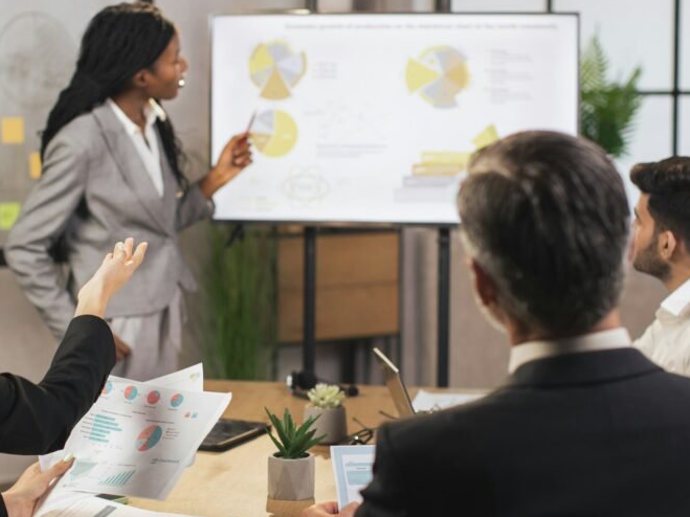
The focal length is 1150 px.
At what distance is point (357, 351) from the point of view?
220 inches

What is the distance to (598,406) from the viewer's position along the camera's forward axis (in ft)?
4.09

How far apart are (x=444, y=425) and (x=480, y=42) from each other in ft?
9.59

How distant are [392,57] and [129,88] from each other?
102cm

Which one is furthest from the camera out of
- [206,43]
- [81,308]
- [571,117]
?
[206,43]

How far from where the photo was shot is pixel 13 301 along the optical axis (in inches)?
180

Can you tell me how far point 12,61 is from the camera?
4.38 meters

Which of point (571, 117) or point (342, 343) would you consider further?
point (342, 343)

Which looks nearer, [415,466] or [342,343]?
[415,466]

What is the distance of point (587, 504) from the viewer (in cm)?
121

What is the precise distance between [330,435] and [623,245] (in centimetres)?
125

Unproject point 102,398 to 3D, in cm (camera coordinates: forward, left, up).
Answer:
(203, 43, -25)

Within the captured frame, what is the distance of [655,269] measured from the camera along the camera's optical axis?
2.39 m

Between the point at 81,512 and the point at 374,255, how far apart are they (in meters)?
3.34

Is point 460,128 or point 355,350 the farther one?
point 355,350

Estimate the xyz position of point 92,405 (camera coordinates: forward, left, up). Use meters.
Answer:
(1.96, 0.44, -0.25)

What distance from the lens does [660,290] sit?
4.86m

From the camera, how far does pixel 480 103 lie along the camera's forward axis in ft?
13.1

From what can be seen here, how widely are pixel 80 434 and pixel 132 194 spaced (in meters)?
1.47

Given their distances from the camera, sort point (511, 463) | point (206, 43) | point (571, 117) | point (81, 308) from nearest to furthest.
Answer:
point (511, 463) → point (81, 308) → point (571, 117) → point (206, 43)

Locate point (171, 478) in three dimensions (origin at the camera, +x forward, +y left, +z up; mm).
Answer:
(1923, 293, -372)

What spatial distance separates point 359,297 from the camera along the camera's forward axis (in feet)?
17.1

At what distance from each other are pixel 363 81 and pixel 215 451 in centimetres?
197
